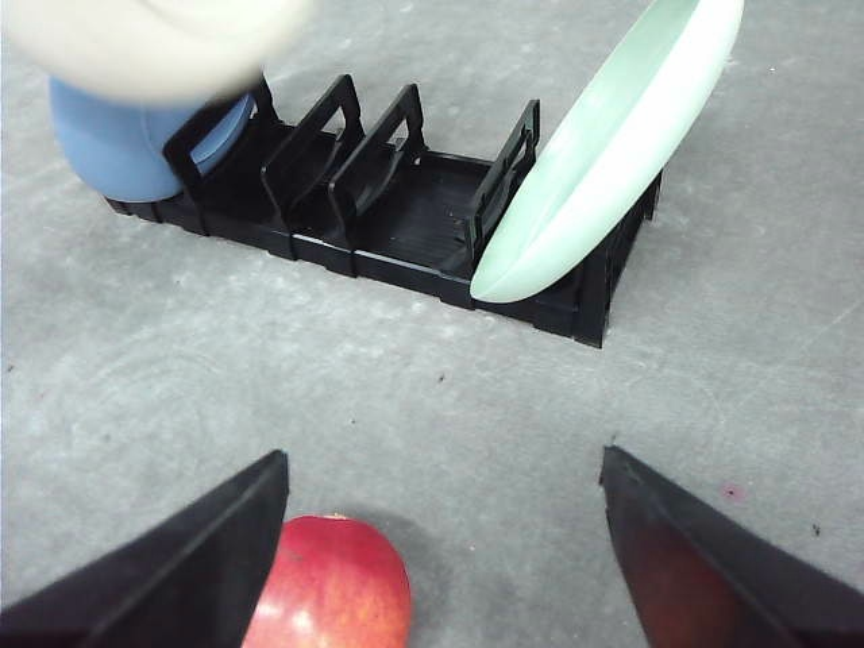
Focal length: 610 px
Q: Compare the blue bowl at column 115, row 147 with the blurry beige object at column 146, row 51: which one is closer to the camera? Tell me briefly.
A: The blurry beige object is closer to the camera.
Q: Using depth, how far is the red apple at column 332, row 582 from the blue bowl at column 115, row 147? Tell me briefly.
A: Roughly 30.6 centimetres.
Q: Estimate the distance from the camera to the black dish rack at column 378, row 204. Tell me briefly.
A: Somewhere near 42.7 centimetres.
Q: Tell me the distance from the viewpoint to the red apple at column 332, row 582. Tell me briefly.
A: I'd estimate 22.7 centimetres.
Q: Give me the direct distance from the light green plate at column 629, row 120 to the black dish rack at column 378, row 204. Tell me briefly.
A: Estimated: 23.4 centimetres.
